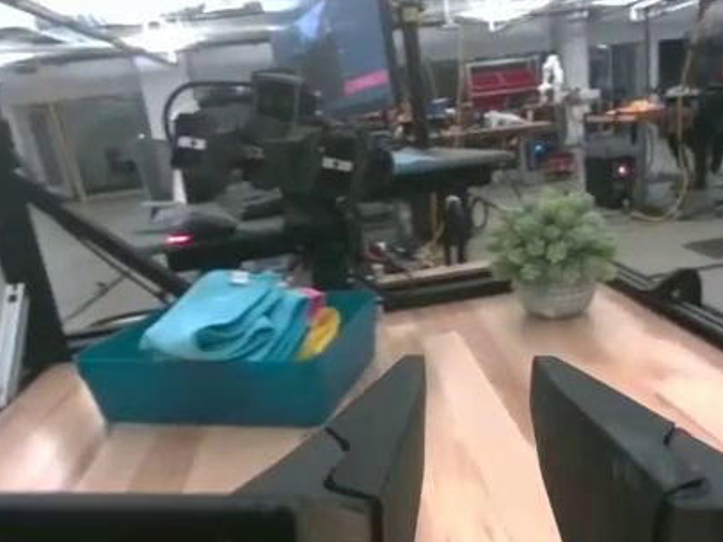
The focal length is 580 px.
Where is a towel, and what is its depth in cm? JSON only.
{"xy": [237, 318], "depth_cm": 50.6}
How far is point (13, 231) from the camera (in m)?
0.66
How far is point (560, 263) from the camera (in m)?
0.62
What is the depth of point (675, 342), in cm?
58.8
